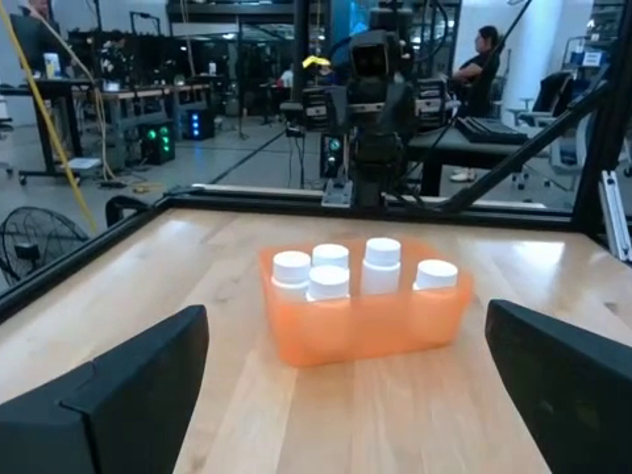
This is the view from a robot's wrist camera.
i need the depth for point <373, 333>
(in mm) 370 millimetres.
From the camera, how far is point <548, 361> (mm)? 84 millimetres.
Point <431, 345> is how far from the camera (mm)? 396 millimetres.
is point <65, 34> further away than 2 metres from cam Yes.
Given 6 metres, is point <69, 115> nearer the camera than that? Yes.
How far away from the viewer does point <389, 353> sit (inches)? 15.2 inches.
